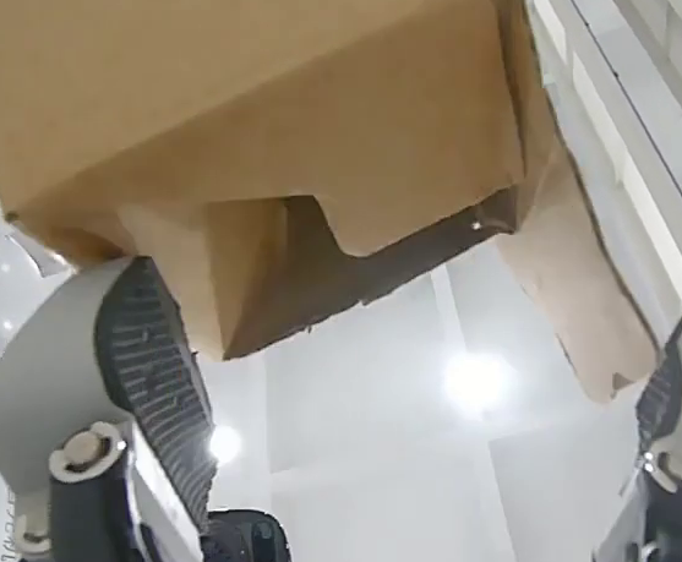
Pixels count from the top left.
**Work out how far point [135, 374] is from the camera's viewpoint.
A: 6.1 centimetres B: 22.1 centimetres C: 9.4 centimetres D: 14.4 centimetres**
C: 9.4 centimetres

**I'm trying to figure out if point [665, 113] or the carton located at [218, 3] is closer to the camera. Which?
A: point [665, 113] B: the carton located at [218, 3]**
B: the carton located at [218, 3]

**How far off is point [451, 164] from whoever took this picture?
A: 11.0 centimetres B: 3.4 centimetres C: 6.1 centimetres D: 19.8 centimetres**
A: 11.0 centimetres

